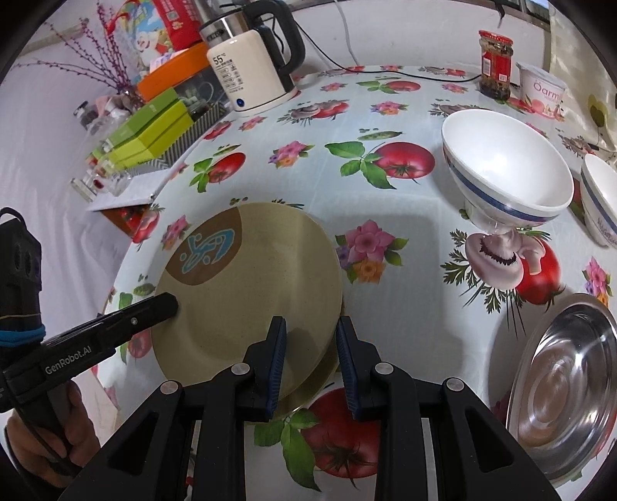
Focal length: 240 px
the depth at the point at (271,338)?
a: 18.2 cm
b: 9.8 cm
-> b
How far from the camera would you say the point at (502,234) is?
a: 1.9 cm
b: 14.9 cm
c: 7.5 cm
d: 3.8 cm
-> b
depth of the point at (184,327)
a: 25.0 cm
b: 15.7 cm
c: 63.1 cm
d: 39.7 cm
-> b
I'm trying to figure out if the point at (455,427) or the point at (279,337) is closer to the camera. Which?
a: the point at (455,427)
b: the point at (279,337)
-> a
What is the depth value of the point at (487,226)?
a: 7.9 cm
b: 15.3 cm
c: 4.1 cm
d: 2.1 cm
-> b
How far back from the lens is the point at (500,285)?
a: 7.0 cm
b: 13.3 cm
-> b
Judging from the image, how far is the point at (184,327) from the point at (271,338)?
a: 9.9 cm
b: 16.4 cm
-> a
